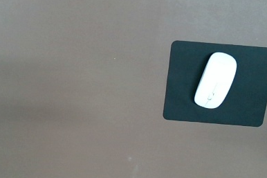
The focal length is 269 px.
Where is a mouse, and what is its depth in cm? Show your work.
Position in the image: (215, 79)
Edges: (205, 107), (227, 54)
Size in the image = sqrt((227 - 205)**2 + (107 - 54)**2) = 57 px
Real size ~ 11.1 cm
Distance from the camera = focal length * real size / size in the image = 269 * 11.1 / 57 = 52.4 cm
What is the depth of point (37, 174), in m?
0.598
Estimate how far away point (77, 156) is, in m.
0.585
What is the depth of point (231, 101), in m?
0.545
